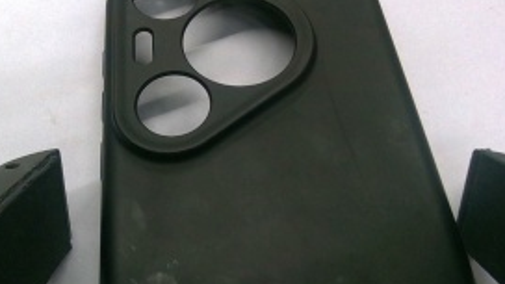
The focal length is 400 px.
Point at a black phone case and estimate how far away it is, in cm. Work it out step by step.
Location: (271, 206)
Edges: (103, 168), (435, 168)
Size in the image = 435 - 103 = 332 px
Actual size ≈ 7.5 cm
Depth = focal length * actual size / size in the image = 400 * 7.5 / 332 = 9.0 cm
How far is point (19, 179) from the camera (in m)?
0.071
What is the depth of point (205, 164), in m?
0.091
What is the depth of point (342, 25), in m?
0.107
